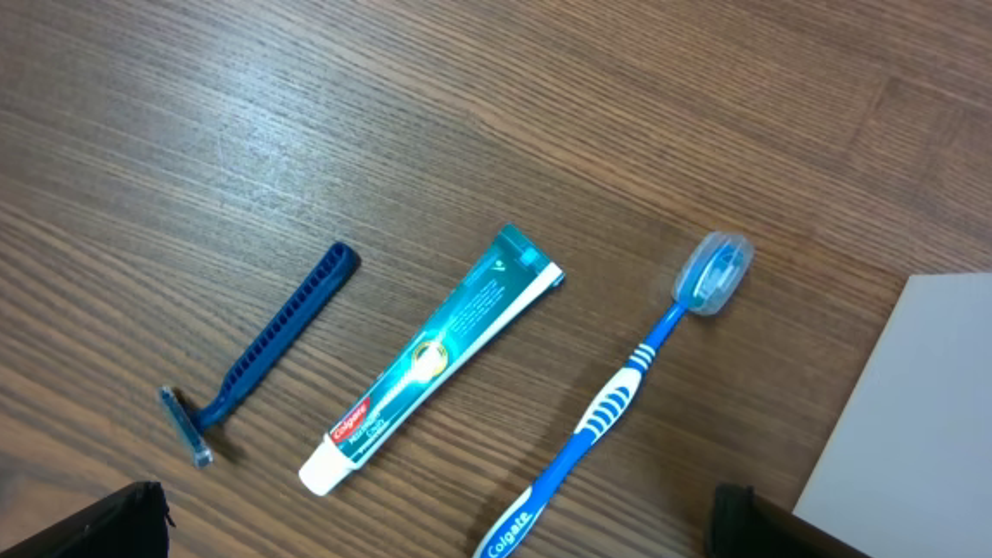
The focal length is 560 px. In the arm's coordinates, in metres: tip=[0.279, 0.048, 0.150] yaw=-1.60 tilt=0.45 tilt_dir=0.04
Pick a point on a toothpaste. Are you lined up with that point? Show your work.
Toothpaste: pixel (514, 273)
Going straight down, the gripper lands at: (448, 382)
Error right in the picture ≈ 0.029 m
Error up in the picture ≈ 0.050 m
Picture right, in the arm's axes = (cos(yaw), sin(yaw)) = (cos(-1.60), sin(-1.60)) = (-0.029, -1.000)
Picture up, in the arm's axes = (-sin(yaw), cos(yaw)) = (1.000, -0.029)
Move = error right * picture right + error up * picture up = 0.029 * (-0.029, -1.000) + 0.050 * (1.000, -0.029) = (0.049, -0.030) m
New position = tip + move = (0.279, 0.048) + (0.049, -0.030) = (0.328, 0.018) m
Distance to move = sqrt(0.049^2 + (-0.030)^2) = 0.057 m
Lined up (within 0.02 m)? 0.057 >= 0.02, so no
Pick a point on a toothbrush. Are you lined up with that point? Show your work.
Toothbrush: pixel (709, 277)
Going straight down, the gripper lands at: (448, 382)
Error right in the picture ≈ 0.109 m
Error up in the picture ≈ 0.049 m
Picture right, in the arm's axes = (cos(yaw), sin(yaw)) = (cos(-1.60), sin(-1.60)) = (-0.029, -1.000)
Picture up, in the arm's axes = (-sin(yaw), cos(yaw)) = (1.000, -0.029)
Move = error right * picture right + error up * picture up = 0.109 * (-0.029, -1.000) + 0.049 * (1.000, -0.029) = (0.046, -0.110) m
New position = tip + move = (0.279, 0.048) + (0.046, -0.110) = (0.325, -0.062) m
Distance to move = sqrt(0.046^2 + (-0.110)^2) = 0.119 m
Lined up (within 0.02 m)? 0.119 >= 0.02, so no
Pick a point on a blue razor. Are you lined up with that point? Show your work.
Blue razor: pixel (332, 270)
Going straight down, the gripper lands at: (448, 382)
Error right in the picture ≈ -0.052 m
Error up in the picture ≈ 0.050 m
Picture right, in the arm's axes = (cos(yaw), sin(yaw)) = (cos(-1.60), sin(-1.60)) = (-0.029, -1.000)
Picture up, in the arm's axes = (-sin(yaw), cos(yaw)) = (1.000, -0.029)
Move = error right * picture right + error up * picture up = -0.052 * (-0.029, -1.000) + 0.050 * (1.000, -0.029) = (0.052, 0.051) m
New position = tip + move = (0.279, 0.048) + (0.052, 0.051) = (0.331, 0.099) m
Distance to move = sqrt(0.052^2 + 0.051^2) = 0.073 m
Lined up (within 0.02 m)? 0.073 >= 0.02, so no
